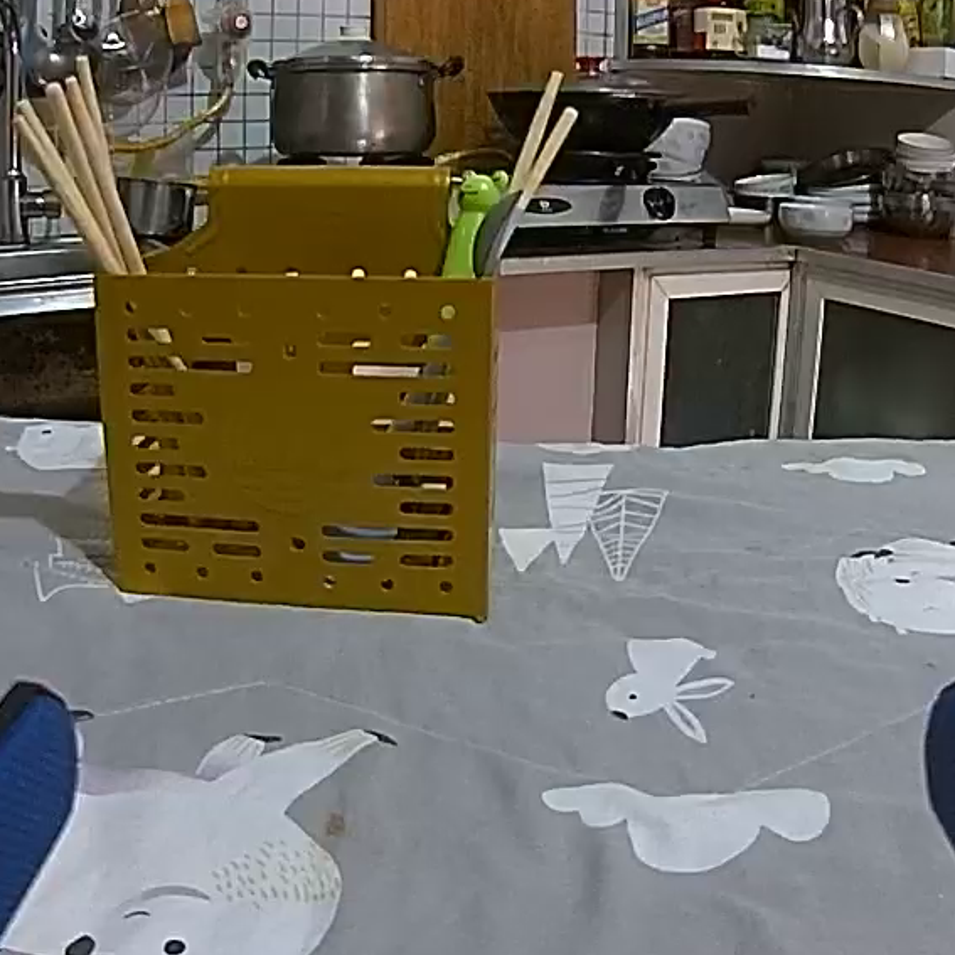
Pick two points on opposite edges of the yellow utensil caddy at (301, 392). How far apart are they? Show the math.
Actual span: about 15.1 cm
Opposite edges: (101, 392), (494, 392)
Apparent span = 494 - 101 = 393 px
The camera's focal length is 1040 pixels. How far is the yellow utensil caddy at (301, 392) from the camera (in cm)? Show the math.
Depth = focal length * actual span / apparent span = 1040 * 15.1 / 393 = 40.0 cm
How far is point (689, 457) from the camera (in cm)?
55.2
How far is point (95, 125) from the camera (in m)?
0.36
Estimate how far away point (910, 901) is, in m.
0.23
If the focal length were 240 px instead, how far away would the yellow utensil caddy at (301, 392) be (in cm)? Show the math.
Depth = focal length * actual span / apparent span = 240 * 15.1 / 393 = 9.2 cm
